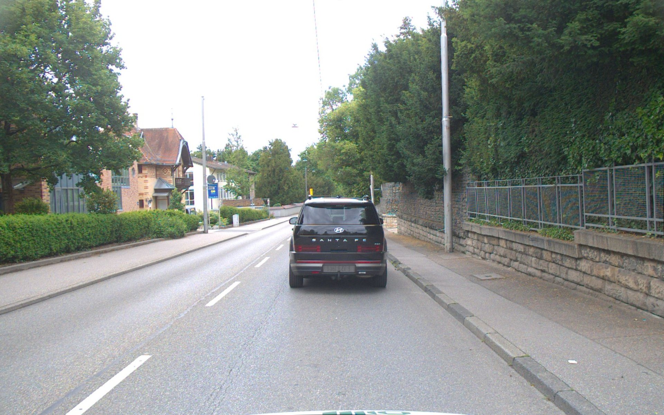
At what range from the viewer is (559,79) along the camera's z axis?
328 inches

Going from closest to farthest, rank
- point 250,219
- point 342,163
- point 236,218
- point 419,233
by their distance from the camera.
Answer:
1. point 419,233
2. point 236,218
3. point 342,163
4. point 250,219

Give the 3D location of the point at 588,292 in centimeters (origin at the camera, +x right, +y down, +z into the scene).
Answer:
(379, 128, 843)

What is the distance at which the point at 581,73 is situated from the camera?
25.4 feet

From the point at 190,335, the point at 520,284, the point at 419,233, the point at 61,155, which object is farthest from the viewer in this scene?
the point at 419,233

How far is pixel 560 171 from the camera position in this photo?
10068 millimetres

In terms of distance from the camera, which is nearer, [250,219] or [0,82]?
[0,82]

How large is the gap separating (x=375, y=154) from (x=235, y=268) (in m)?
11.2

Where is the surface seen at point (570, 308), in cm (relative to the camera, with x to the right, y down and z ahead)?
(314, 134, 750)

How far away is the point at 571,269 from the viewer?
29.5ft

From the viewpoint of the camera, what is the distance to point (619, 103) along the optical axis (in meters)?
7.40

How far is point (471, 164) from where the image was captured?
15332 mm

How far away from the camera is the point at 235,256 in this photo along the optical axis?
64.0ft

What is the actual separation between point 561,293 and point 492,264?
4.40m

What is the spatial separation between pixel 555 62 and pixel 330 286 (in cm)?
519

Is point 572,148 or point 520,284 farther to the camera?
point 520,284

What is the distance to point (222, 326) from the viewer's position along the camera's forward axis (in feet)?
24.5

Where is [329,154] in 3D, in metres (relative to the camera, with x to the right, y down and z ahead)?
(-0.79, -4.37, 51.23)

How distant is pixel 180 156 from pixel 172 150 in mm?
1476

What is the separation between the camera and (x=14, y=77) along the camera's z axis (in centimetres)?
1828

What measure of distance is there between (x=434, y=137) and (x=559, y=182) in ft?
26.0

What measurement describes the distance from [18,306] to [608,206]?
9.94 m

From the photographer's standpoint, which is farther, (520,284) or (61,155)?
(61,155)
